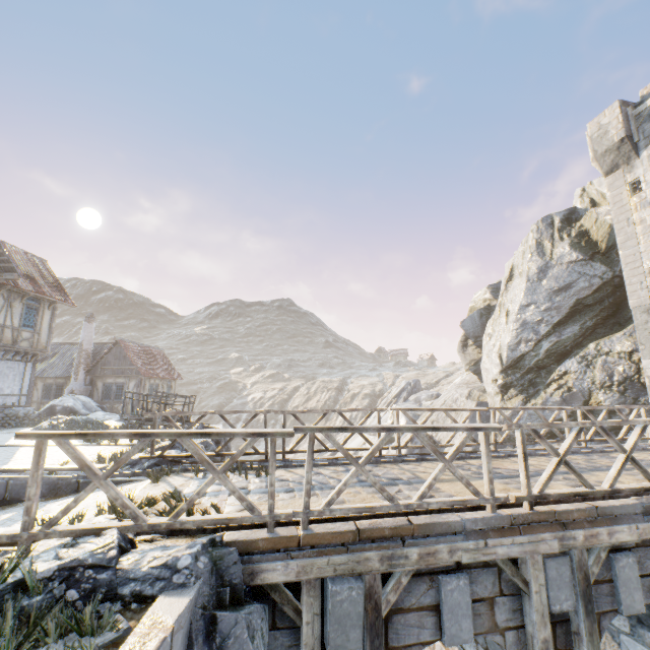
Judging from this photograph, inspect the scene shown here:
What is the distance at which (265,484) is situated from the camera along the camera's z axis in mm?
6043

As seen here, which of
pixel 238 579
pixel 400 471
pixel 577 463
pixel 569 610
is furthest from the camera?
pixel 577 463

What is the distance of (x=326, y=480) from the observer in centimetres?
632

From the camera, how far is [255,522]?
13.5ft

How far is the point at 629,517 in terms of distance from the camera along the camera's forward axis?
479 cm

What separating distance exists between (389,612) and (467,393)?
26930mm

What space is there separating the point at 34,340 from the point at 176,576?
67.7 feet

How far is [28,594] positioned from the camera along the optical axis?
2.61 metres

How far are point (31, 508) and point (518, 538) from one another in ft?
19.0

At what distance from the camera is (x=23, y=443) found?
11.7m

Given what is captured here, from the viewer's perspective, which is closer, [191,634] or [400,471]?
[191,634]

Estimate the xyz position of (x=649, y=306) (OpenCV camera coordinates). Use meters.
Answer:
(13.68, -0.79, 13.70)

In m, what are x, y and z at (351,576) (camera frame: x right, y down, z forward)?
(0.32, 2.96, 3.83)

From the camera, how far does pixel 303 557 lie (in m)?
3.78

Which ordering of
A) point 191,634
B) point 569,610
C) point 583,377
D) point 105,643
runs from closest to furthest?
point 105,643
point 191,634
point 569,610
point 583,377

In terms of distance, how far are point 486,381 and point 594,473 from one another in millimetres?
18227

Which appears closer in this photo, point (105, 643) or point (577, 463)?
point (105, 643)

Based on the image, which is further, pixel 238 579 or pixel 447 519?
pixel 447 519

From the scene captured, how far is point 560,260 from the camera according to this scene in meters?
18.7

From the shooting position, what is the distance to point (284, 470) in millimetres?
7137

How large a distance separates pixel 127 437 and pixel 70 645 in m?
1.77

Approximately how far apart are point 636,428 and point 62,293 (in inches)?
1010

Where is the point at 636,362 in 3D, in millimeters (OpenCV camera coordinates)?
(14659, 1746, 15305)
